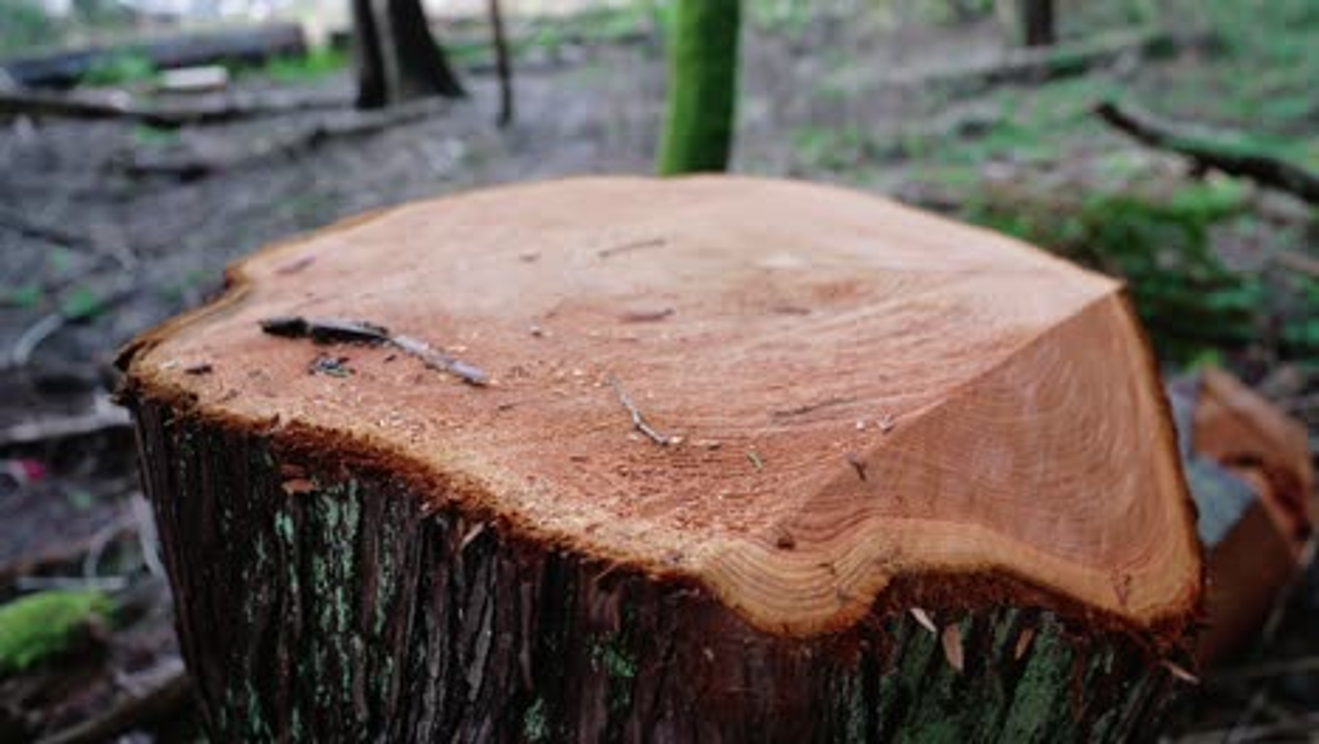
Can you estimate how long the broken wood splinter seen at [373, 339] is? (Unit: cm) 12.0 centimeters.
How far is the broken wood splinter seen at [373, 339] from where the picture was taken? (Unit: cm) 66.2 centimeters.
